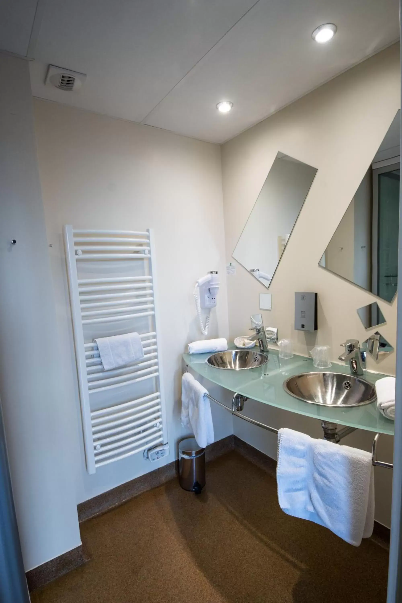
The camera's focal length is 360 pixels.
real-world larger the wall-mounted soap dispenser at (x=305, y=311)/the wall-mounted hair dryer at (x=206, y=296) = The wall-mounted hair dryer
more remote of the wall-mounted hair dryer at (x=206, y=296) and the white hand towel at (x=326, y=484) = The wall-mounted hair dryer
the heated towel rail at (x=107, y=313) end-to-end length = 126 cm
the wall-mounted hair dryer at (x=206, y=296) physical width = 14 cm
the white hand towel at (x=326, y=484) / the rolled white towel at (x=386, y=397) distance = 40 cm
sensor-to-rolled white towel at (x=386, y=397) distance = 137 cm
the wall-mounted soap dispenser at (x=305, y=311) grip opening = 12 cm
